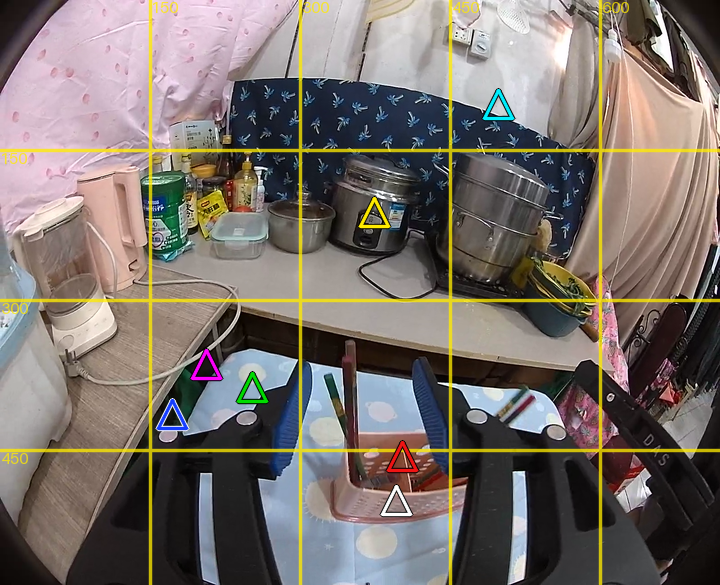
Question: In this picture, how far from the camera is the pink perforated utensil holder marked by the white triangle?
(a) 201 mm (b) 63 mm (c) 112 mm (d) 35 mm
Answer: (a)

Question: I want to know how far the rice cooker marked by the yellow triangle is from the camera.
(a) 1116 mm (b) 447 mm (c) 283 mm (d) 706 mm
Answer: (d)

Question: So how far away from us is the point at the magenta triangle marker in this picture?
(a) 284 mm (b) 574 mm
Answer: (b)

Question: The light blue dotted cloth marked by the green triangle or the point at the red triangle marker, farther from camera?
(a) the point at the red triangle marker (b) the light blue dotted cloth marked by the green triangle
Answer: (b)

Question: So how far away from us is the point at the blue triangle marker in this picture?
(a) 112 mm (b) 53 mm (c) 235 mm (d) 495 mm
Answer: (d)

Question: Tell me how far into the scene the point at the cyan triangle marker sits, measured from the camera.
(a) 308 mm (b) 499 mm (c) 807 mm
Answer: (c)

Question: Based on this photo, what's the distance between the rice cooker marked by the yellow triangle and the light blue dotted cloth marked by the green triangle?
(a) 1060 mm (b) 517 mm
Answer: (b)

